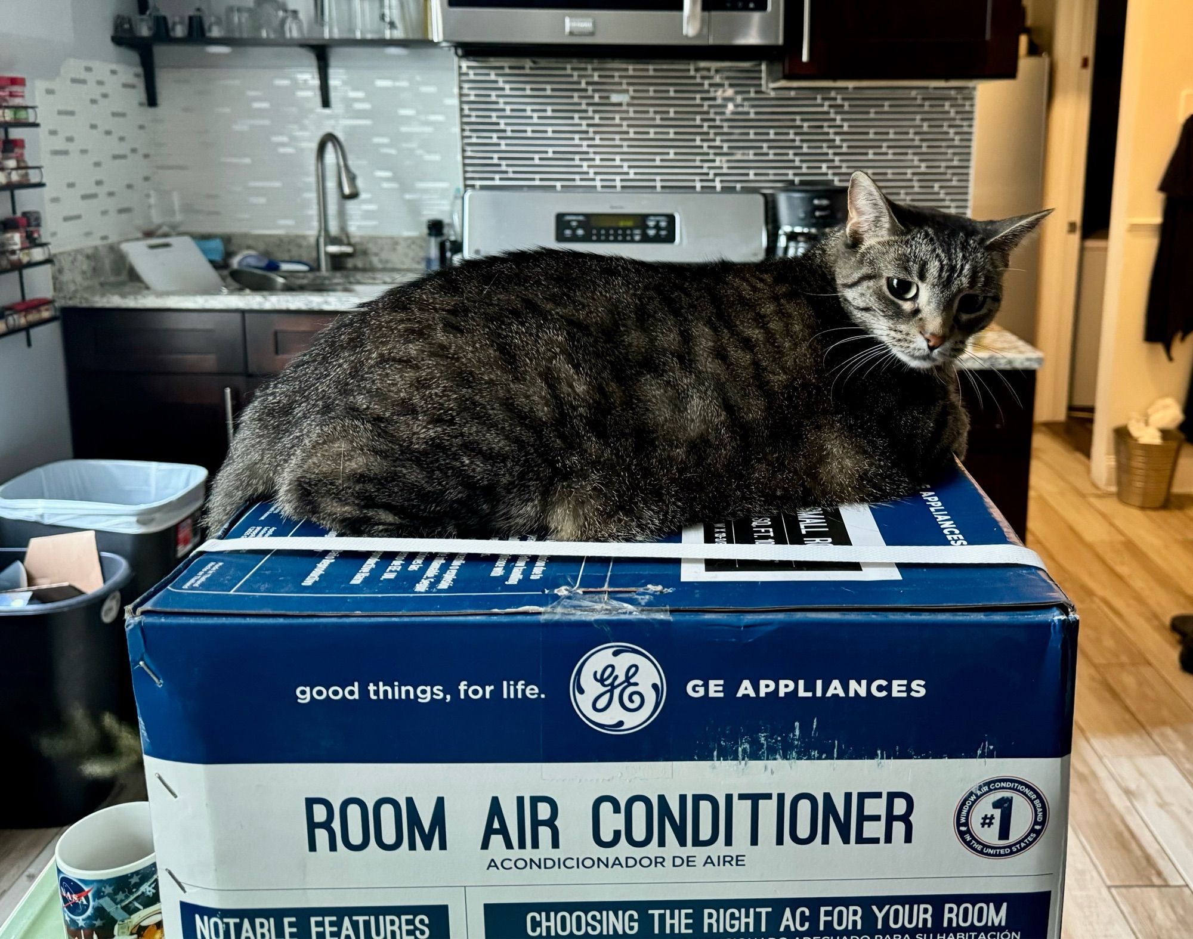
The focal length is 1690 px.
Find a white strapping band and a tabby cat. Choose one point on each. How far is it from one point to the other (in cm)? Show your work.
White strapping band: pixel (645, 547), depth ≈ 89.6 cm
Tabby cat: pixel (631, 387), depth ≈ 98.1 cm
Offset across the image ≈ 8.9 cm
Depth offset = 98.1 - 89.6 = 8.5 cm
Straight-line distance = √(offset across the image² + depth offset²) = √(8.9² + 8.5²) = 12.3 cm
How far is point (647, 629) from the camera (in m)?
0.830
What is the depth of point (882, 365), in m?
1.049
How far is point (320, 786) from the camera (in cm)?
83.8
